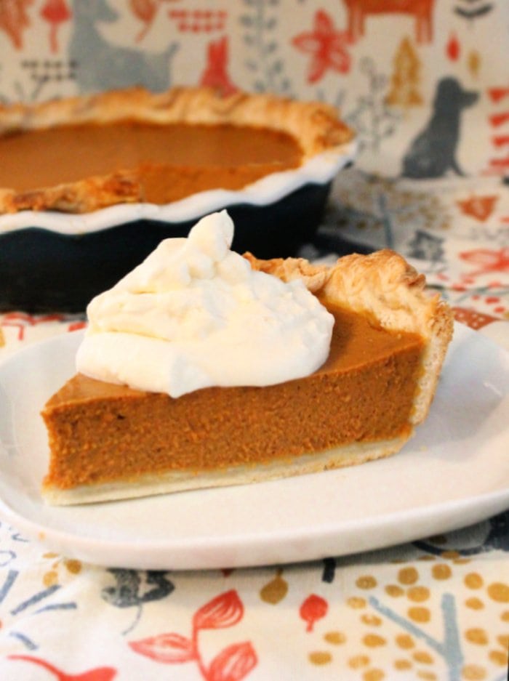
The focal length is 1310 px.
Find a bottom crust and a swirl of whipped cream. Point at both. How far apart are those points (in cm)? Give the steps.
Bottom crust: at (222, 476), depth: about 36.5 cm
Swirl of whipped cream: at (203, 320), depth: about 35.6 cm
Difference in the image plane: about 4.4 cm
Depth difference = 36.5 - 35.6 = 0.9 cm
Total distance = sqrt(difference in the image plane^2 + depth difference^2) = sqrt(4.4^2 + 0.9^2) = 4.5 cm
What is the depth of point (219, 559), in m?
0.320
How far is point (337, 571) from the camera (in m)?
0.333
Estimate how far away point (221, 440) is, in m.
0.364
